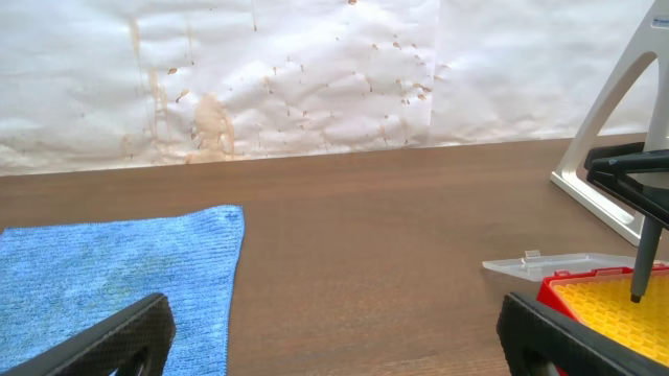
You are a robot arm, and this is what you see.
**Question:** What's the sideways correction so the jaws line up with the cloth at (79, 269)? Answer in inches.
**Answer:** 11.0 inches left.

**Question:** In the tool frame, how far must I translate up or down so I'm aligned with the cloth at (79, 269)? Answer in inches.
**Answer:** 6.4 inches down.

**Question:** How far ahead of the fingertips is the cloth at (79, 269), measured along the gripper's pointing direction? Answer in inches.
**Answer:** 7.7 inches.

